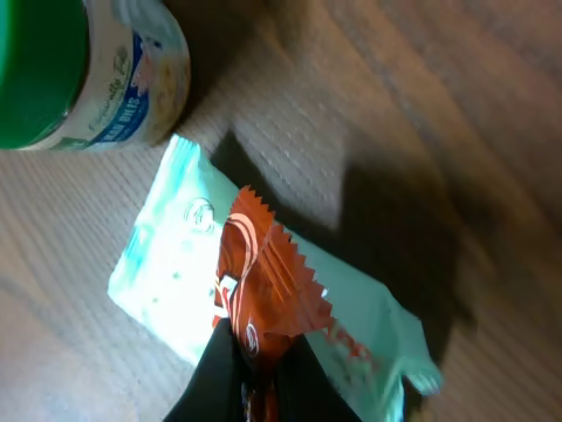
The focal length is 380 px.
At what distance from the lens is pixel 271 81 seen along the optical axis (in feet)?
0.485

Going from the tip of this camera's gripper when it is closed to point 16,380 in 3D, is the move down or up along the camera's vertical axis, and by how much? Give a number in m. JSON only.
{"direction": "down", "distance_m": 0.068}

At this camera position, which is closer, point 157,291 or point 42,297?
point 157,291

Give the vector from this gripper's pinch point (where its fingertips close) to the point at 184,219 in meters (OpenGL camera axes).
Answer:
(-0.028, 0.031, -0.045)

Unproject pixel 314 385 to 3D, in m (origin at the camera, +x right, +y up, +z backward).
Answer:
(0.005, -0.029, -0.064)

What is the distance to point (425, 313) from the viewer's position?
14.3 centimetres

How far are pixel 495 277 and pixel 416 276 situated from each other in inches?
0.99

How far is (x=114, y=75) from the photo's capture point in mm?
111

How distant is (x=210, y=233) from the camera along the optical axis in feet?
0.439

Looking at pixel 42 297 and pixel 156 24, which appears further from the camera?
pixel 42 297

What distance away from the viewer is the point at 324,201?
0.485 ft

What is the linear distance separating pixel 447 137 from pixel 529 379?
3.42 inches

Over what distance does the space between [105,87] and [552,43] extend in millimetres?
136

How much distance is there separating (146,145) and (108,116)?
41mm

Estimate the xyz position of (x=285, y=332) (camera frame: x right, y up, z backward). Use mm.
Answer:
(1, -24, -75)

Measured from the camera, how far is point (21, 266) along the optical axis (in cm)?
20.2

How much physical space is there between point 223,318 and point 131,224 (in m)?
0.104

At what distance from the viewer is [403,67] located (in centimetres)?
13.4

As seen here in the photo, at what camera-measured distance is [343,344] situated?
122 millimetres

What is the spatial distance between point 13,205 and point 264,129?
0.152 m

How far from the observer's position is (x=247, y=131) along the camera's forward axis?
0.153m

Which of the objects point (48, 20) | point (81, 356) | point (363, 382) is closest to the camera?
point (48, 20)

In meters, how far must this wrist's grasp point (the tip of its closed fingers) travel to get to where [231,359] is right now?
0.023

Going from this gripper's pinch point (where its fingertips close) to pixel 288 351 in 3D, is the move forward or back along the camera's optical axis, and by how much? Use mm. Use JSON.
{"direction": "back", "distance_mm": 19}

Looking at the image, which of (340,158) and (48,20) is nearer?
(48,20)

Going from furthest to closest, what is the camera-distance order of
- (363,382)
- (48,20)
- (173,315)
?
(173,315) > (363,382) > (48,20)

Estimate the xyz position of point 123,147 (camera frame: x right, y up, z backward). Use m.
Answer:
(-0.063, 0.025, -0.147)
